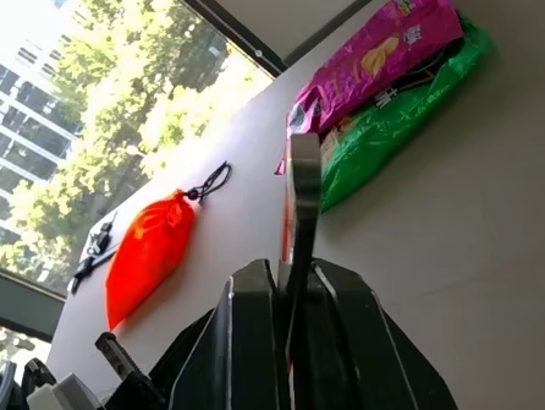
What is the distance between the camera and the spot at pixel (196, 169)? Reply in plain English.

The spot at pixel (196, 169) has a depth from the camera of 747 millimetres.

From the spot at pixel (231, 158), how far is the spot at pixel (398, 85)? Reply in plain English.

The estimated distance from the spot at pixel (398, 85) to the spot at pixel (231, 158) is 303 millimetres.

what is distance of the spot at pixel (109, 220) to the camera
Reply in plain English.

The z-distance from the camera to the spot at pixel (109, 220) is 919 millimetres.

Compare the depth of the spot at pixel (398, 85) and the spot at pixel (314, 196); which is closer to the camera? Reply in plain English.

Between the spot at pixel (398, 85) and the spot at pixel (314, 196), the one that comes first in depth is the spot at pixel (314, 196).

